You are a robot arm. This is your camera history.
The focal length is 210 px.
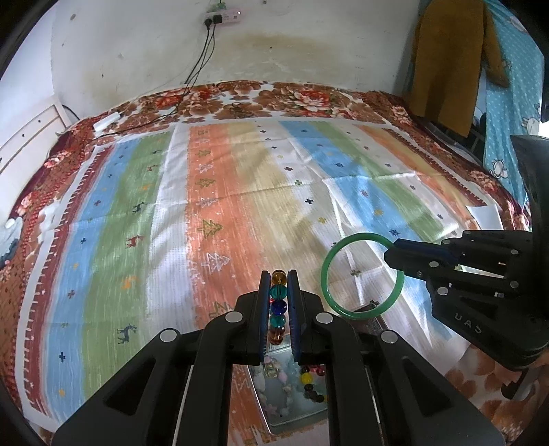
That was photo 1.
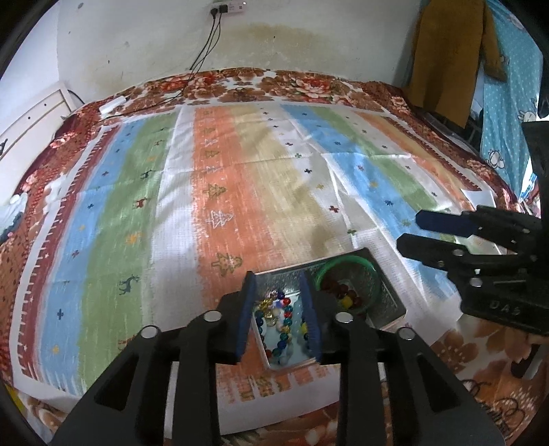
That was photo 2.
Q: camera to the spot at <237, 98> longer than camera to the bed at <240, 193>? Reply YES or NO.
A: YES.
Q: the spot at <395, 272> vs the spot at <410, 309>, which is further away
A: spot at <395, 272>
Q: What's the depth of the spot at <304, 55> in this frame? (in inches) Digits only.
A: 33.5
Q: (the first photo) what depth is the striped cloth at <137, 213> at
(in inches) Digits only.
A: 13.4
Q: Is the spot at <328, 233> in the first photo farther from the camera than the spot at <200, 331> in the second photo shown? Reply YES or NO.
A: YES.
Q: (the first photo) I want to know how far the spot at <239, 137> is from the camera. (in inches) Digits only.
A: 22.7
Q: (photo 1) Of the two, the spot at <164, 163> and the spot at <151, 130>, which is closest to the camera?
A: spot at <164, 163>
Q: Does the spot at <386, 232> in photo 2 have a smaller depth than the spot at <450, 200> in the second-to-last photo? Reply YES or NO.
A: YES.
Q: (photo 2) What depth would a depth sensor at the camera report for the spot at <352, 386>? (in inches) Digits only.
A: 1.8
